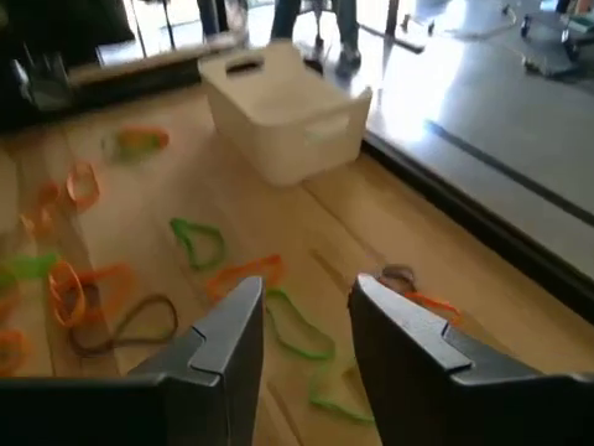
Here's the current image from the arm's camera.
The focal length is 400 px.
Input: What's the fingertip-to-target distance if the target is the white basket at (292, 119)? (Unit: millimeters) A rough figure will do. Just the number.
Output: 292
